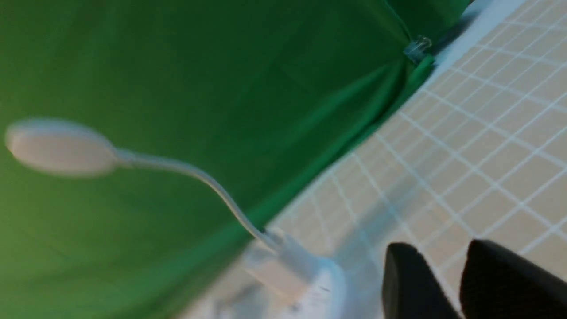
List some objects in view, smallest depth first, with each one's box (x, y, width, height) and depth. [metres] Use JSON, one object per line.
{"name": "white desk lamp", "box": [6, 119, 349, 200], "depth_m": 0.439}
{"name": "metal clamp", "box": [404, 35, 28, 30], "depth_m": 0.640}
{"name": "green cloth backdrop", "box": [0, 0, 468, 319], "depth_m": 0.642}

